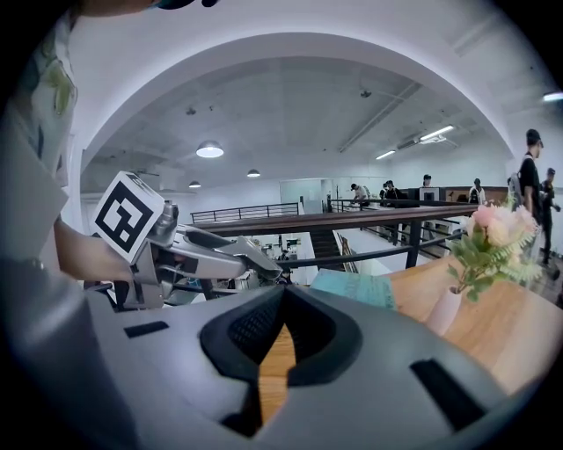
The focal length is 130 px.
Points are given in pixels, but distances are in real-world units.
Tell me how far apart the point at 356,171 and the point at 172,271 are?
6294 millimetres

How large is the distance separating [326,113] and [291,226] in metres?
3.815

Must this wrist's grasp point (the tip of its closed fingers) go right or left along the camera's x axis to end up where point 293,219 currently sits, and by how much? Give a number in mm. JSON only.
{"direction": "right", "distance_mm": 49}

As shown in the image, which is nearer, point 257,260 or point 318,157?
point 257,260

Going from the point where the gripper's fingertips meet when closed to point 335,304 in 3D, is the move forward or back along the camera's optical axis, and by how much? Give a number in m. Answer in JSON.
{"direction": "back", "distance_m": 0.035}

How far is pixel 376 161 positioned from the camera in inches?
191.33

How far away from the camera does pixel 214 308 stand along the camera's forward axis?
0.065 meters

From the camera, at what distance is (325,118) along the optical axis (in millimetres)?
3029

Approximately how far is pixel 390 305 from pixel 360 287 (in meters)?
0.103

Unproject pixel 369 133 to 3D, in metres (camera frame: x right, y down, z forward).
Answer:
(2.867, -3.015, 3.541)

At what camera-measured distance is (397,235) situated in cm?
218.1

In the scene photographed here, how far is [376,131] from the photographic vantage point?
3366 mm

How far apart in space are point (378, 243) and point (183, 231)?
11.599 feet

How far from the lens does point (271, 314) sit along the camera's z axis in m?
0.085

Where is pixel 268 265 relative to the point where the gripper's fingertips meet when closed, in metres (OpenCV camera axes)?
(-0.012, 0.001, 0.053)

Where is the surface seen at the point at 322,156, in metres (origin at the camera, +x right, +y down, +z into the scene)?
(1.533, -2.624, 4.908)

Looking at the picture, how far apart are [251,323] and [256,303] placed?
0.013m

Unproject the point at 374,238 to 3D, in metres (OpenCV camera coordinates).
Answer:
(2.281, 0.417, 2.979)

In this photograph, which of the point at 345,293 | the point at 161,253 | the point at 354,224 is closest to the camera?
the point at 161,253

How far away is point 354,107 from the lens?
8.144 ft

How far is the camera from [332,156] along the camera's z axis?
16.082 ft

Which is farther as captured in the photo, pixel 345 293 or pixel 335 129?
pixel 335 129

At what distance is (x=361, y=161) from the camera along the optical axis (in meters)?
4.961

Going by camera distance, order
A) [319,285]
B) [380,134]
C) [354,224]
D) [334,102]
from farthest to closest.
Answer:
[380,134], [334,102], [354,224], [319,285]

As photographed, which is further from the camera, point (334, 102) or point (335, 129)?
point (335, 129)

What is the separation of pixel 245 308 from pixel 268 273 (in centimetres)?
8.9

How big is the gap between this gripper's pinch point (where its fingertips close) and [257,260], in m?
0.062
